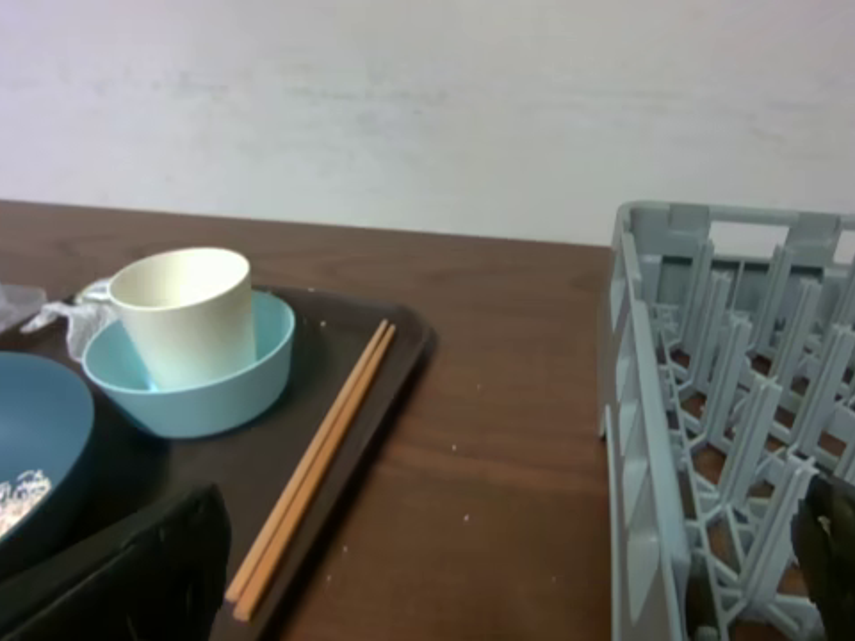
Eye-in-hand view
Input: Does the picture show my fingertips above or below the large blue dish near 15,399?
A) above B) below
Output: B)
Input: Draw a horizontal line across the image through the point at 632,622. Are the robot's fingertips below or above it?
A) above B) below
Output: A)
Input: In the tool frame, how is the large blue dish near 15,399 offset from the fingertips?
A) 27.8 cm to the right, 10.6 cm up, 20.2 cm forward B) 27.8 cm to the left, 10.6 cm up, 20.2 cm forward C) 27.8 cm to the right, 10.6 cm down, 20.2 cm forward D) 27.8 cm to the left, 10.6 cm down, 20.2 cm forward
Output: D)
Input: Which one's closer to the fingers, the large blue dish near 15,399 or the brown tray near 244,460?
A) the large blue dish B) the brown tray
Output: B)
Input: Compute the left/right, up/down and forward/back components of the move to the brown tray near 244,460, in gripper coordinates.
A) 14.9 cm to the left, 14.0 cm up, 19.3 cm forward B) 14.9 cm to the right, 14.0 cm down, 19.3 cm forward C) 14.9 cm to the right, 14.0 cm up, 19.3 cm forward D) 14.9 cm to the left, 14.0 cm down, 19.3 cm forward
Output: D)
